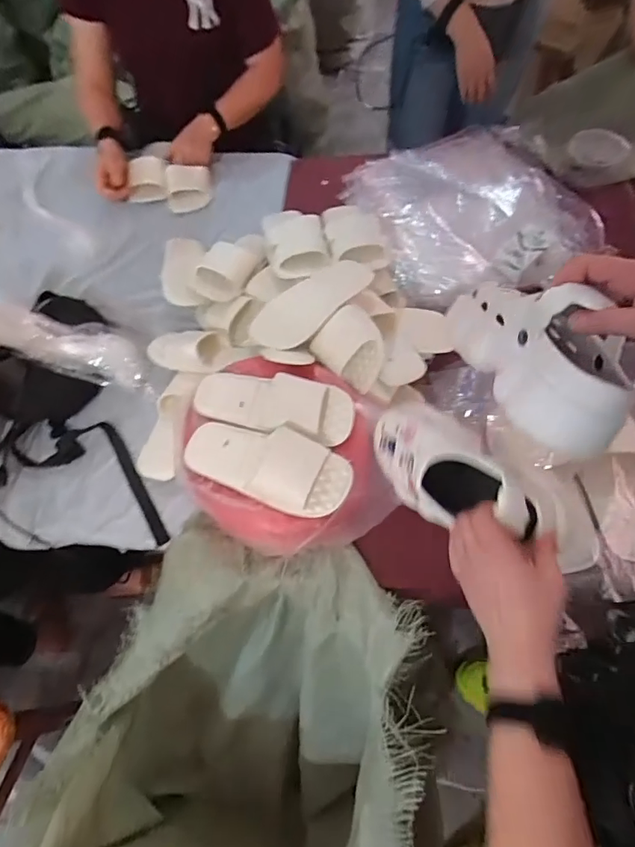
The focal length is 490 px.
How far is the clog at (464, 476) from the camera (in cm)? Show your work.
Edges: (408, 402), (522, 539)
Physical size ≈ 20.4 cm
Apparent size = √((522 - 408)² + (539 - 402)²) = 178 px
Distance from the camera = focal length × physical size / apparent size = 490 × 20.4 / 178 = 56.2 cm
